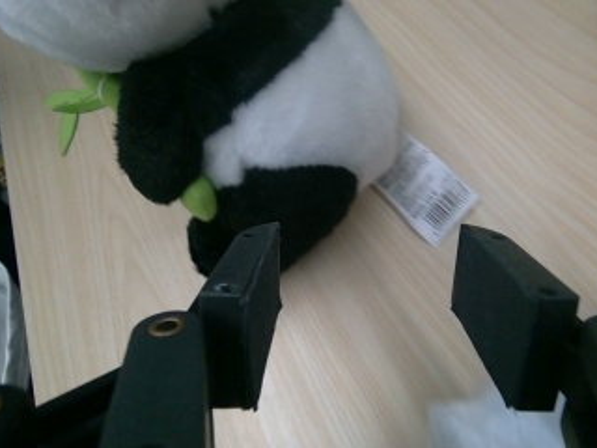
I'd like to know the distance between the surface at [8, 318] and the surface at [385, 251]. Use meters. No need to be exact.
0.32 meters.

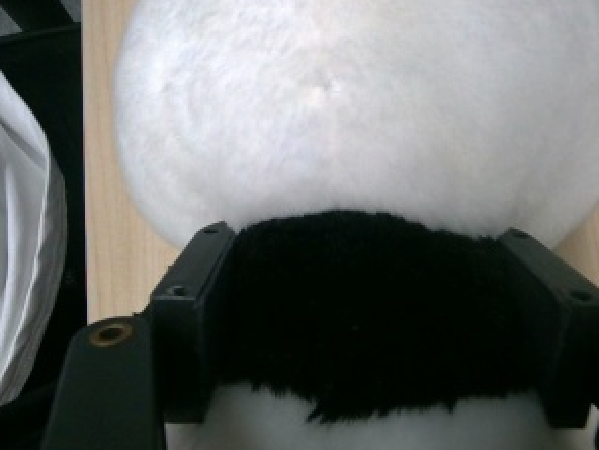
I'd like to know the distance between the surface at [385, 201] and the surface at [51, 19]. Use meters. No need to be exact.
0.51 meters.

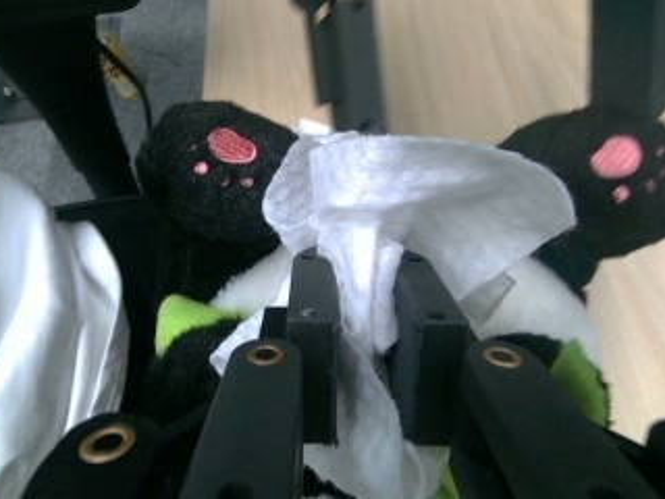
I'd like to know the distance between the surface at [402, 412] and the surface at [537, 375]. Use meters. No need to be exact.
0.03 meters.

